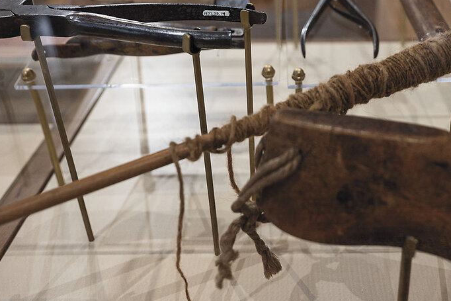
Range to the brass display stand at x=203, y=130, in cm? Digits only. 46.8
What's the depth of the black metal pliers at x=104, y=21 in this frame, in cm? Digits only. 43.4
